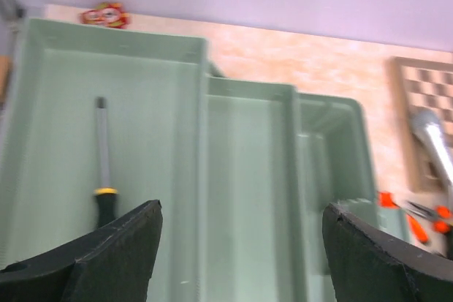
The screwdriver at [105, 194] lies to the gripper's left.
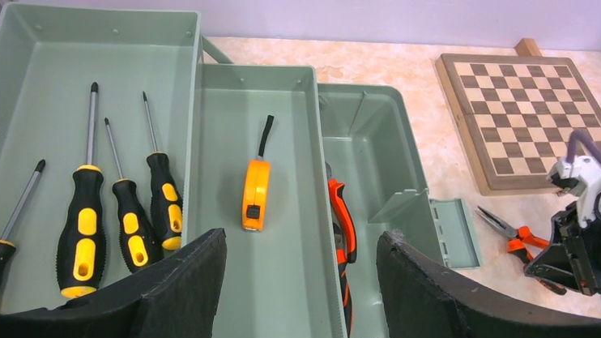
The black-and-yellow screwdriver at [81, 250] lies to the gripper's left.
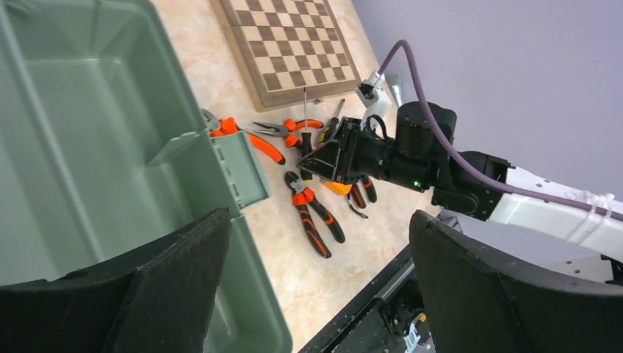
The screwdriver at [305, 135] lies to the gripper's left.
